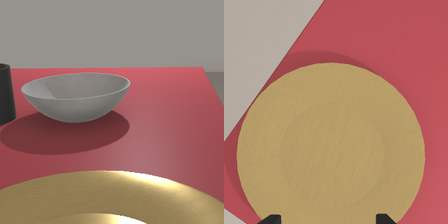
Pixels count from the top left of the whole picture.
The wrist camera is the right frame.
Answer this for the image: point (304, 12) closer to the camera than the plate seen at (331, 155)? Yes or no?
No.
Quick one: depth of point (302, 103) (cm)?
That's 39.1 centimetres.
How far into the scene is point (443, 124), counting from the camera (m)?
About 0.391 metres from the camera.
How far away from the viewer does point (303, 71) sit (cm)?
Depth: 38.0 centimetres.
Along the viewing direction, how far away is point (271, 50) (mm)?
Depth: 1287 millimetres.
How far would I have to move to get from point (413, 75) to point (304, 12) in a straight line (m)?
It comes to 0.997 metres.
